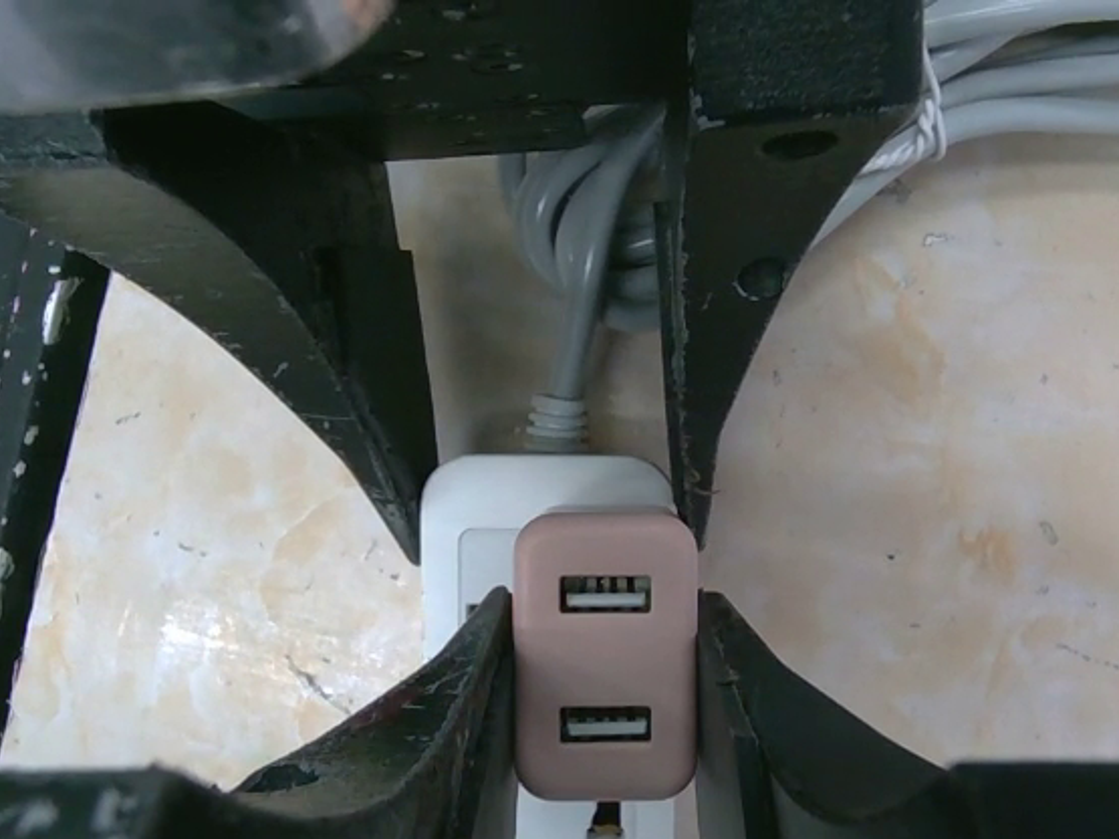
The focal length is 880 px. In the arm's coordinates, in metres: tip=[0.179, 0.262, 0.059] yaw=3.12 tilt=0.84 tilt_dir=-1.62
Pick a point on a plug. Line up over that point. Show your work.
Plug: at (607, 565)
Where the gripper would land: (618, 610)
Error right in the image ~ -0.002 m
Error up in the image ~ 0.011 m
Image right, in the arm's axes = (cos(yaw), sin(yaw)) = (cos(3.12), sin(3.12)) = (-1.000, 0.022)
Image up, in the arm's axes = (-sin(yaw), cos(yaw)) = (-0.022, -1.000)
Move = error right * image right + error up * image up = -0.002 * (-1.000, 0.022) + 0.011 * (-0.022, -1.000) = (0.002, -0.011) m
Goal = tip + move = (0.179, 0.262) + (0.002, -0.011) = (0.181, 0.251) m
Length of the move = sqrt(0.002**2 + (-0.011)**2) = 0.011 m
Lined up already (within 0.02 m)? 0.011 < 0.02, so yes
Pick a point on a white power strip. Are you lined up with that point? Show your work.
White power strip: at (494, 493)
Where the gripper would land: (618, 610)
Error right in the image ~ -0.023 m
Error up in the image ~ 0.019 m
Image right, in the arm's axes = (cos(yaw), sin(yaw)) = (cos(3.12), sin(3.12)) = (-1.000, 0.022)
Image up, in the arm's axes = (-sin(yaw), cos(yaw)) = (-0.022, -1.000)
Move = error right * image right + error up * image up = -0.023 * (-1.000, 0.022) + 0.019 * (-0.022, -1.000) = (0.023, -0.020) m
Goal = tip + move = (0.179, 0.262) + (0.023, -0.020) = (0.202, 0.242) m
Length of the move = sqrt(0.023**2 + (-0.020)**2) = 0.030 m
Lined up (within 0.02 m)? 0.030 >= 0.02, so no
